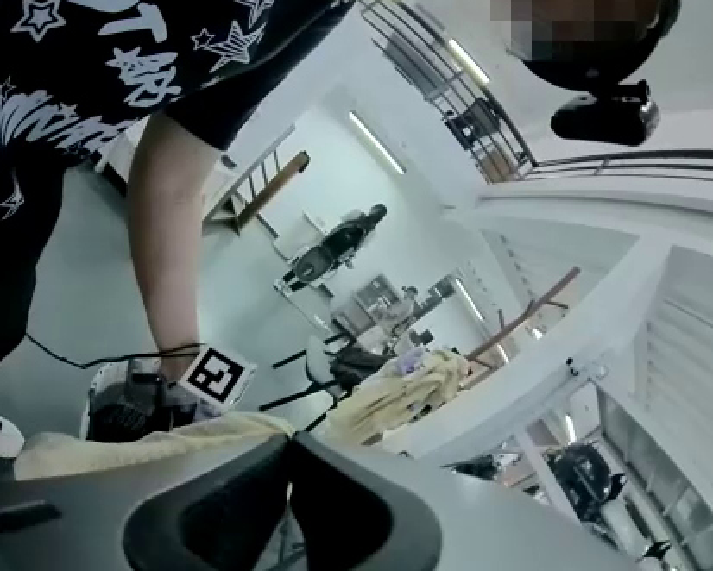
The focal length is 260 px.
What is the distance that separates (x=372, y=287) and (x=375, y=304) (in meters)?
0.33

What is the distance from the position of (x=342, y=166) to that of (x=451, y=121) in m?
1.73

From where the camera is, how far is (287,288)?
128.60 inches

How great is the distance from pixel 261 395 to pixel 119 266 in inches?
47.54

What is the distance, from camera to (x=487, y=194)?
10.208 feet

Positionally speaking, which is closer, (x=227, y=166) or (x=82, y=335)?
(x=82, y=335)

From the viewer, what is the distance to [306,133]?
3812 mm

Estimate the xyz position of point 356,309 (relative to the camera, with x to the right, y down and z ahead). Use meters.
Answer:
(0.006, 0.433, 4.726)

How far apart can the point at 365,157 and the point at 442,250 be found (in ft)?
6.70

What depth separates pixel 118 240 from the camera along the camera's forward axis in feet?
4.03

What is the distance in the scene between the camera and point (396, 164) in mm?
3763

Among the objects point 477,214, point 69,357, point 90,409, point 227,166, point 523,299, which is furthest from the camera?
point 523,299

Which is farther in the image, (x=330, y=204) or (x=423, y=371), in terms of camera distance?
(x=330, y=204)

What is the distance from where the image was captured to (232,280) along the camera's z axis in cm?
219.7

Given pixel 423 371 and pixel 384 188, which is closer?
pixel 423 371

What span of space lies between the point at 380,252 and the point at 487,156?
2.18 m

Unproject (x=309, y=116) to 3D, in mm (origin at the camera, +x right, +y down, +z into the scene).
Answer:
(-630, -2698, 3744)

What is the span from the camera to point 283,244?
396.7 centimetres

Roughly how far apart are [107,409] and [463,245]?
5.04m

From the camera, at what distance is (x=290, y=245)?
13.038ft

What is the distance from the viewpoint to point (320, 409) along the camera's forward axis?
2.00m

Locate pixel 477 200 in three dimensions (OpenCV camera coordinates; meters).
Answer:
(1.614, -1.112, 3.382)

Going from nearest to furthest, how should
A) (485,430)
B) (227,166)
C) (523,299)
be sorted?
(485,430)
(227,166)
(523,299)
